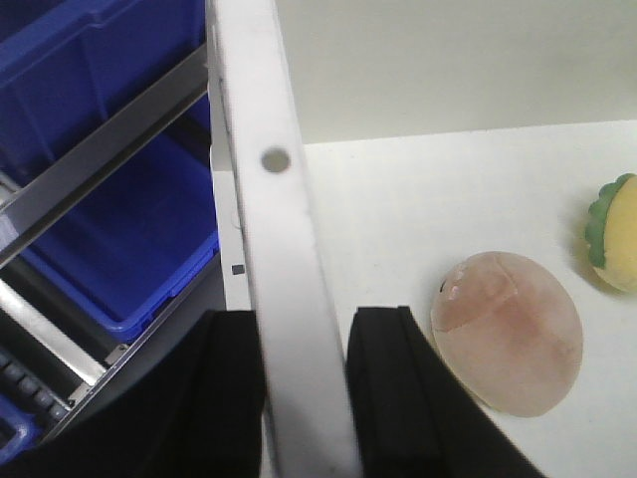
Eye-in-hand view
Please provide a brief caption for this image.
Robot gripper above a pale surface
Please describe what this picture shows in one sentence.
A black gripper and a long white bar are seen above a pale surface holding a round pinkish object and a yellow and green object, with blue bins and metal rails to the left.
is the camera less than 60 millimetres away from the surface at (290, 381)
Nope.
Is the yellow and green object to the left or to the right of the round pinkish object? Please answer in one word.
Right
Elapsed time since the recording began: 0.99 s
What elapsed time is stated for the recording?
0.99 s
